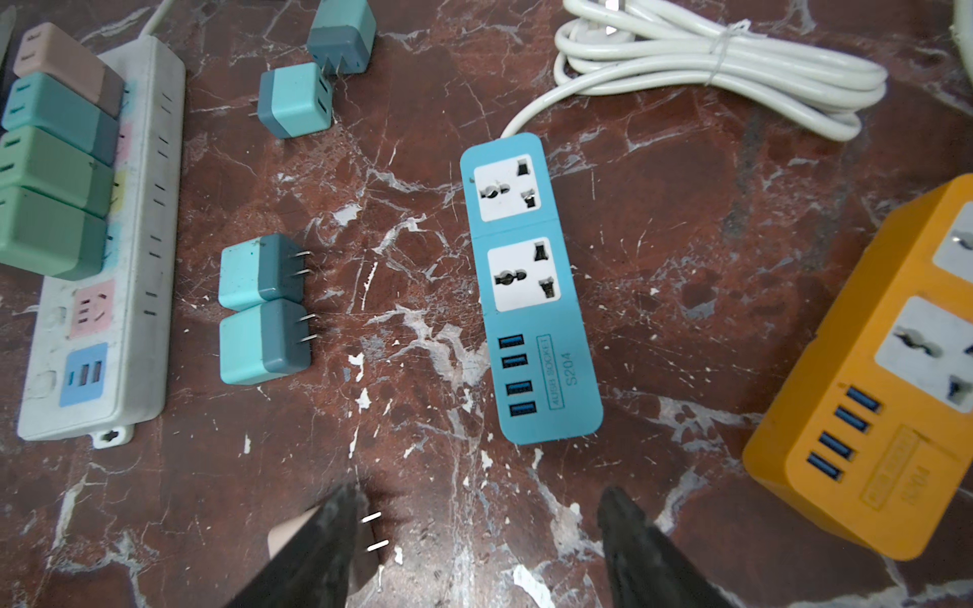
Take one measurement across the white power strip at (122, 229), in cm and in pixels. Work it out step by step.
Physical size ≈ 30.2 cm
Edge pixels: (87, 433), (155, 38)
Apparent size = √((155 - 87)² + (433 - 38)²) = 401 px
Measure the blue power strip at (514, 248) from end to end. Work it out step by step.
Physical size ≈ 15.8 cm
Edge pixels: (491, 142), (556, 439)
Apparent size = √((556 - 491)² + (439 - 142)²) = 304 px
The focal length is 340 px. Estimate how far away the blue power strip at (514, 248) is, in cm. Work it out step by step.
Depth = focal length · physical size / apparent size = 340 · 15.8 / 304 = 17.7 cm
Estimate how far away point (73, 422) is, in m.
0.21
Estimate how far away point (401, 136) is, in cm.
25.7
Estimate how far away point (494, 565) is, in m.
0.18
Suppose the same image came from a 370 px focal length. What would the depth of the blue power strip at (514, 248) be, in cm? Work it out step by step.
Depth = focal length · physical size / apparent size = 370 · 15.8 / 304 = 19.2 cm
